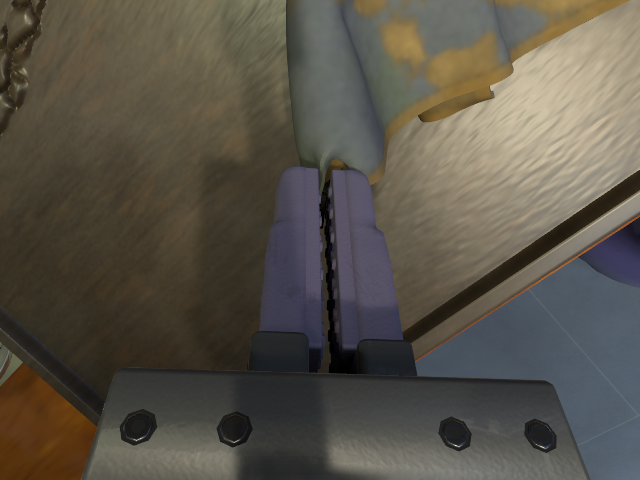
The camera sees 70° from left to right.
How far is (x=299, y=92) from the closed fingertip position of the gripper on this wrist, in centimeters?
2.8

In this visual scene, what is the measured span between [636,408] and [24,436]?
1.198 meters

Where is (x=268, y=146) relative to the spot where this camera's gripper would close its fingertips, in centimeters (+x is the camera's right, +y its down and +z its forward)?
(-2.3, -2.7, 6.9)

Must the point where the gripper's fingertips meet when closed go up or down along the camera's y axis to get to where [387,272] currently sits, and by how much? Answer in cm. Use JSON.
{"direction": "down", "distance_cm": 2.1}

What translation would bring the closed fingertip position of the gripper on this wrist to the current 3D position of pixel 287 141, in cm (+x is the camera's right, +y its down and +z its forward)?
(-1.5, -2.8, 6.7)

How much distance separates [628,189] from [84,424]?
0.359 metres

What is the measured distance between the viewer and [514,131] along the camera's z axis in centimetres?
18.0

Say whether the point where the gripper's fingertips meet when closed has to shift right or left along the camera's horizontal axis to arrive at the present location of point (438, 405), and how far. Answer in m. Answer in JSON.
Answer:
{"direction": "right", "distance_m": 0.017}

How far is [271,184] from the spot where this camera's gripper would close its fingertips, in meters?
0.079

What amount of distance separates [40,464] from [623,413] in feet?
3.850

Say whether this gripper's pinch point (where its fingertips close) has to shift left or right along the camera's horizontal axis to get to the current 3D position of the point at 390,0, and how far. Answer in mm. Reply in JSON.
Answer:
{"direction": "right", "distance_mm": 21}

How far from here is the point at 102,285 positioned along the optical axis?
23.9 centimetres

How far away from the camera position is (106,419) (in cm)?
6.2

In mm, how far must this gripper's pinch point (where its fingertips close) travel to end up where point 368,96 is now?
31

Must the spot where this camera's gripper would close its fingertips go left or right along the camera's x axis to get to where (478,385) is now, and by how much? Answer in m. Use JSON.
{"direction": "right", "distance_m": 0.024}

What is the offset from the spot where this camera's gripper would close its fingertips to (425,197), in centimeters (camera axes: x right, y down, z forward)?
(4.4, -0.4, 6.5)

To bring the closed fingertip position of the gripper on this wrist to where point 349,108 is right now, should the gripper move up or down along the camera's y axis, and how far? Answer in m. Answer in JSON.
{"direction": "up", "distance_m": 0.021}

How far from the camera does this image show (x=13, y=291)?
0.250 meters

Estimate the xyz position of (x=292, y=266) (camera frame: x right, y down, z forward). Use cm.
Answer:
(-0.6, 0.6, 9.7)

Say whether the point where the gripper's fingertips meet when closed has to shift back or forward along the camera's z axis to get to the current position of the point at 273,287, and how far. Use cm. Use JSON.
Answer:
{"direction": "back", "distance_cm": 3.7}
